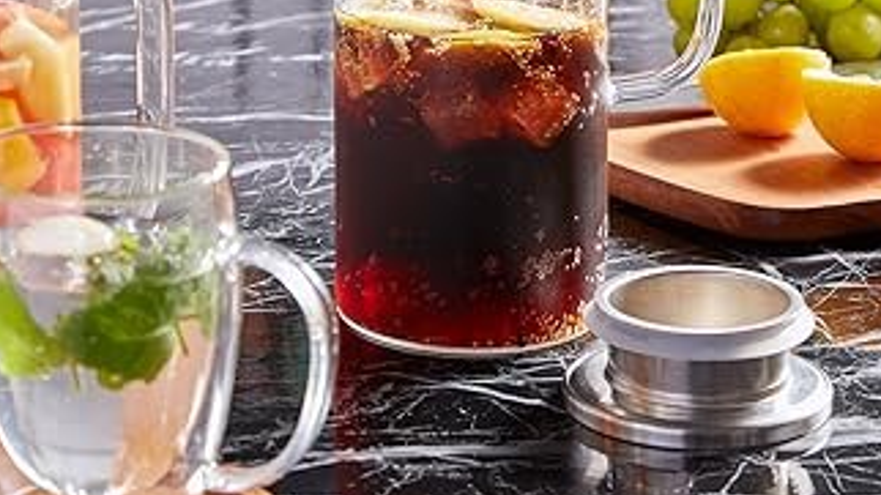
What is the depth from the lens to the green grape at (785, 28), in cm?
179.0
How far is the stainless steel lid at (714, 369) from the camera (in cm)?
132.7
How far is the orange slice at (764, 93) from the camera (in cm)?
165.2
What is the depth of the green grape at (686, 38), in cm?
184.5
